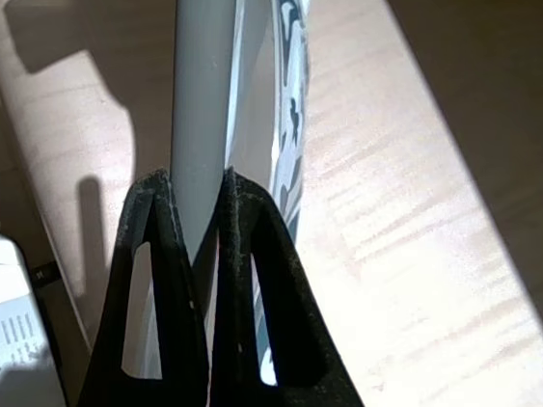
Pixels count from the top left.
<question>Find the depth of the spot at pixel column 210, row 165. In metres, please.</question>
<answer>0.110</answer>
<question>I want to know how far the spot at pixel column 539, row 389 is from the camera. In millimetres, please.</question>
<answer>338</answer>
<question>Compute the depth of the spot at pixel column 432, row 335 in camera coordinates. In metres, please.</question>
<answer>0.326</answer>
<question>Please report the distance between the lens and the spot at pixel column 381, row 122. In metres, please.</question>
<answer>0.346</answer>
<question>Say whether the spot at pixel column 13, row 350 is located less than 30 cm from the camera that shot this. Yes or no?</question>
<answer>no</answer>
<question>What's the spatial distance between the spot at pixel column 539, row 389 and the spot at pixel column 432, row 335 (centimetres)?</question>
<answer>6.0</answer>
